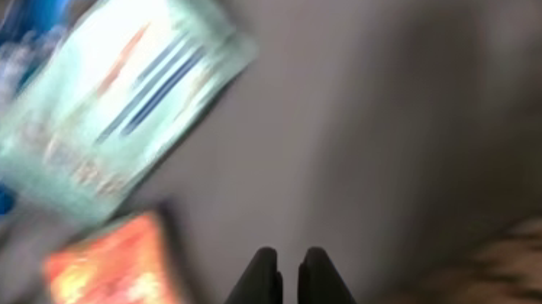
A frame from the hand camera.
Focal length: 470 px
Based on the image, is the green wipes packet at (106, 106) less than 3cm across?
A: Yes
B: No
B
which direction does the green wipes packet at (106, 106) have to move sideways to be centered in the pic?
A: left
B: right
B
